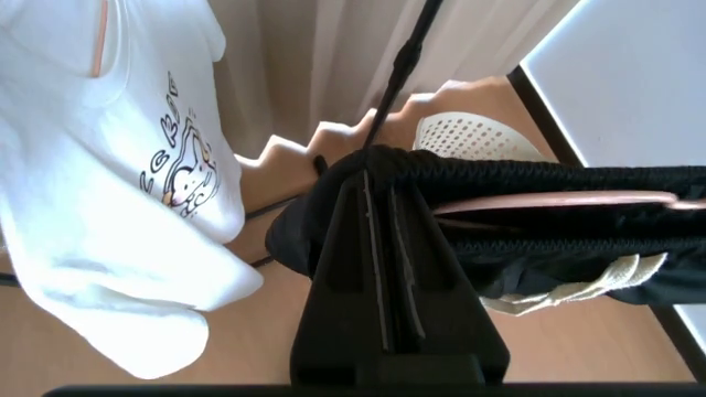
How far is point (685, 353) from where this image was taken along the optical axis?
1325 millimetres

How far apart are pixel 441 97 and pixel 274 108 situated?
0.811 metres

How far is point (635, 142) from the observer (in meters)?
1.246

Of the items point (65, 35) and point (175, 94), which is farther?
point (175, 94)

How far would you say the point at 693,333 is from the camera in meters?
1.285

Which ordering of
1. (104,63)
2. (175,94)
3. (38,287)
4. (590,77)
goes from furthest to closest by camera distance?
(590,77) → (175,94) → (104,63) → (38,287)

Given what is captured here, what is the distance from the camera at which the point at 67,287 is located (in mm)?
245

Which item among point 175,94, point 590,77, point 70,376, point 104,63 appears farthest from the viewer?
point 590,77

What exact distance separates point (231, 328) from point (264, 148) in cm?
64.1

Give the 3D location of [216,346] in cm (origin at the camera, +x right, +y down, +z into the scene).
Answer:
(-42.6, 48.7, 115.7)

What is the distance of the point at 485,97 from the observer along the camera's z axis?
1.638m

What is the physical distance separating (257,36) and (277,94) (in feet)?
0.870

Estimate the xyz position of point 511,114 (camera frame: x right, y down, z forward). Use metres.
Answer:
(0.736, -0.373, 1.624)

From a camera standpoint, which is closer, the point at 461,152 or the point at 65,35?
the point at 65,35

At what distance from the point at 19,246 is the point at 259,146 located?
111.2 centimetres

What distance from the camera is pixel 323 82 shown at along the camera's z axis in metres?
1.048

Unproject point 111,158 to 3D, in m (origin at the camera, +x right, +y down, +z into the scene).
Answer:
(-0.207, -0.033, 0.314)

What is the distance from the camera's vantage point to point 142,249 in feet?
1.093

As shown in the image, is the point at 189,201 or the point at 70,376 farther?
the point at 70,376

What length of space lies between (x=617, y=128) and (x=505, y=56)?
0.502m

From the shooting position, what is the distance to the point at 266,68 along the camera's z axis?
36.19 inches

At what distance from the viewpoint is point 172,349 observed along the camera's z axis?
1.338 feet

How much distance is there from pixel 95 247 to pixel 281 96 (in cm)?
86.1
